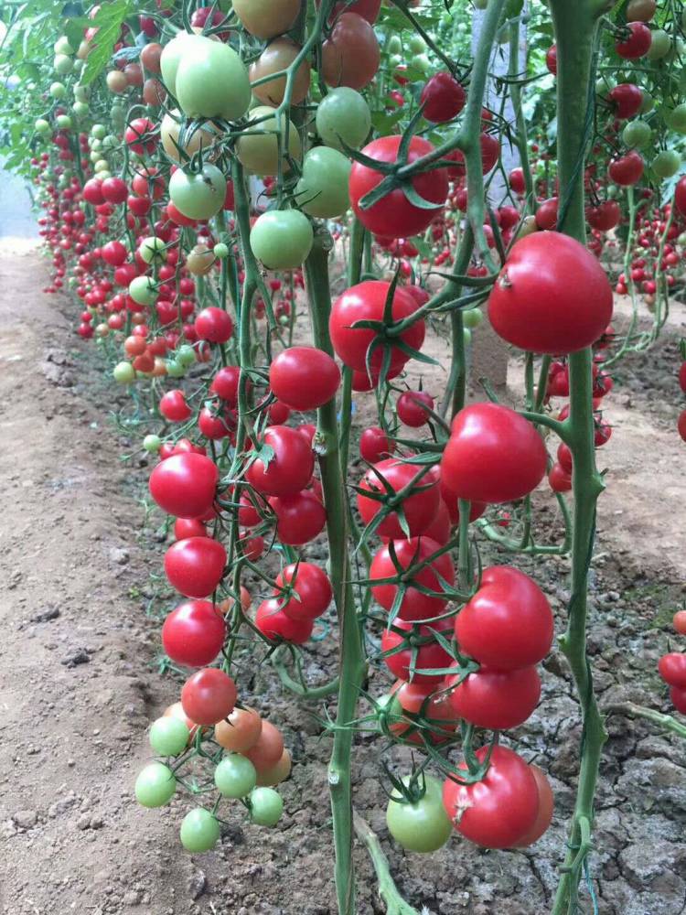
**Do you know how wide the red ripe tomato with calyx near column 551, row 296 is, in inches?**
2.2 inches

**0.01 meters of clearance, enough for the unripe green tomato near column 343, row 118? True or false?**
false

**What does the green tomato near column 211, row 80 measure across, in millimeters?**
40 millimeters

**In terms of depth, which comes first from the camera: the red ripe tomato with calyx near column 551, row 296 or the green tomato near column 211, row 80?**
the red ripe tomato with calyx

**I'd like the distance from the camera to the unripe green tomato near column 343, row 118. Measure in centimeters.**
55.4 centimeters

